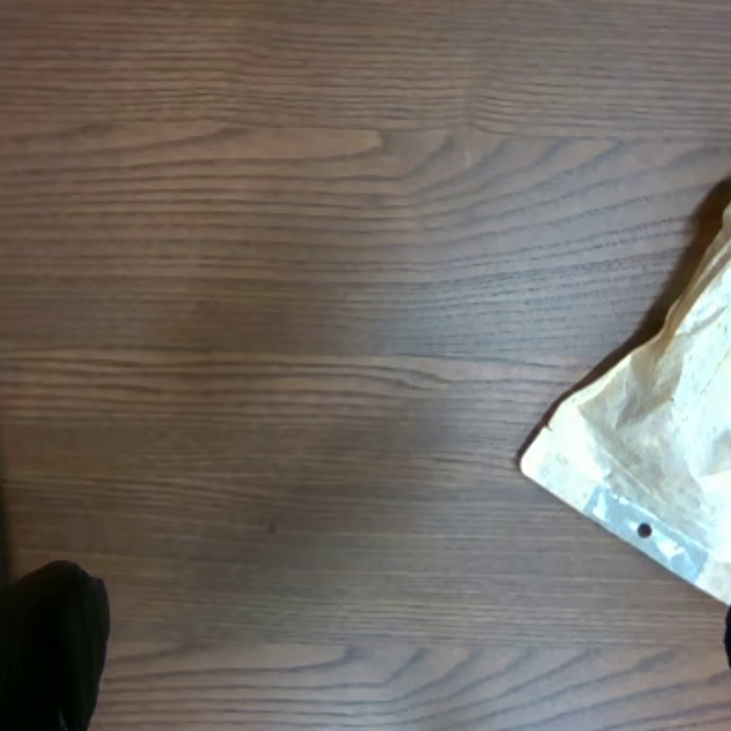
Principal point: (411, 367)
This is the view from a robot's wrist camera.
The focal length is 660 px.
Query: Give the beige pouch's location relative to the fingertip point as (x, y, z) in mm; axes follow the camera with x right, y down, z forward.
Result: (137, 8, 236)
